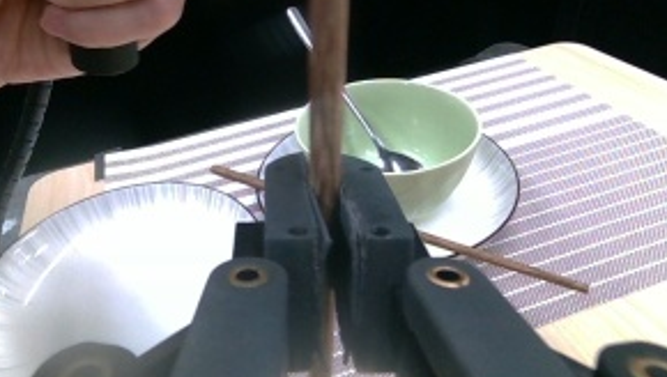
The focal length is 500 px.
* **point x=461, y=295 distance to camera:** 7.0 centimetres
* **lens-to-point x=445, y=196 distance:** 32.8 centimetres
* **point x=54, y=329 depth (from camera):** 28.9 centimetres
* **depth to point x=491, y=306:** 6.9 centimetres
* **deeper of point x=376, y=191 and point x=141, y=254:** point x=141, y=254
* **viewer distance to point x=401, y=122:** 38.6 centimetres
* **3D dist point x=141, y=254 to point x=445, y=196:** 20.9 centimetres
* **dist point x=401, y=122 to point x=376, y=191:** 29.7 centimetres
